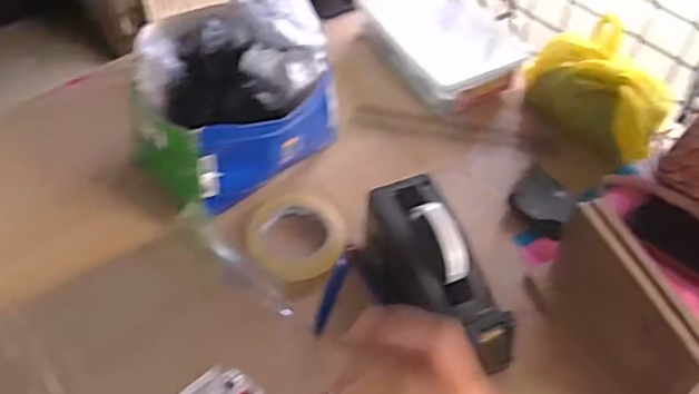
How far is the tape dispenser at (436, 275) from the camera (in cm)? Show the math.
Edges: (382, 185), (491, 374)
Real size ≈ 21.7 cm
Apparent size = √((491 − 382)² + (374 − 185)²) = 218 px
Focal length ≈ 670 px
Depth = focal length × real size / apparent size = 670 × 21.7 / 218 = 66.7 cm
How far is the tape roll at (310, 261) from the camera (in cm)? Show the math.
Edges: (245, 238), (347, 238)
Real size ≈ 11.6 cm
Apparent size = 347 − 245 = 102 px
Depth = focal length × real size / apparent size = 670 × 11.6 / 102 = 76.2 cm
